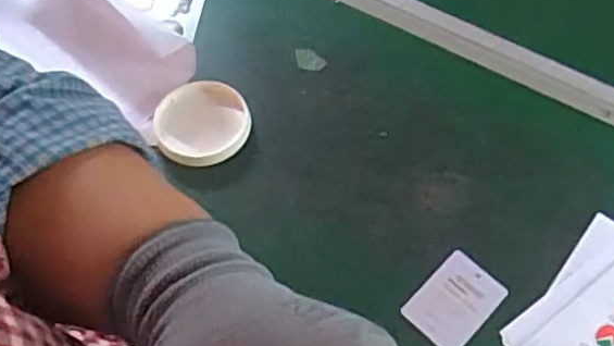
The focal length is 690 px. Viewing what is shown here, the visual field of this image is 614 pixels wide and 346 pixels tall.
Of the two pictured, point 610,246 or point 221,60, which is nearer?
point 610,246

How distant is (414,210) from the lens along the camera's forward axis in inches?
21.85

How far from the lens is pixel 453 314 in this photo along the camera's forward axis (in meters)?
0.515

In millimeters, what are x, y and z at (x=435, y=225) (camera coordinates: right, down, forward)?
(102, 41, 548)

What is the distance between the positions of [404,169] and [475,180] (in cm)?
5.9

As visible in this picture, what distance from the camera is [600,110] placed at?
574 mm

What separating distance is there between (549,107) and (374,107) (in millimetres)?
152

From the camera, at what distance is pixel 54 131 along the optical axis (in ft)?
0.993

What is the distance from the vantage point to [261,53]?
0.623 meters

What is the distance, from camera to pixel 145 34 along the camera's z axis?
591 mm

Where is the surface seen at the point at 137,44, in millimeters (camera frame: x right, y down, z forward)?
(-149, -114, 607)

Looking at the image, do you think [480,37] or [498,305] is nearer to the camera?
[498,305]

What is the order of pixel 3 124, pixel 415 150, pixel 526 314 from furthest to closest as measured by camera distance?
pixel 415 150 → pixel 526 314 → pixel 3 124

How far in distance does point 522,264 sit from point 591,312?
0.192 feet

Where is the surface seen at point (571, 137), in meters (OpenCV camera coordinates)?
(0.223, -0.030, 0.573)

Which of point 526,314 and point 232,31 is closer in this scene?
point 526,314

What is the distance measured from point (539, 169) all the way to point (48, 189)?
41.1cm

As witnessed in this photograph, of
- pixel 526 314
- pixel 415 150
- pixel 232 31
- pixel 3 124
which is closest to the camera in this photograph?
pixel 3 124

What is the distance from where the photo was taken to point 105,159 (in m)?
0.301

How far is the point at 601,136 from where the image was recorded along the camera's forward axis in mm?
570

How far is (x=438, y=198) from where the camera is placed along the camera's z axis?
1.834 ft

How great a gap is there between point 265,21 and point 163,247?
0.412 meters

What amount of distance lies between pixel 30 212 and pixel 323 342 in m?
0.133
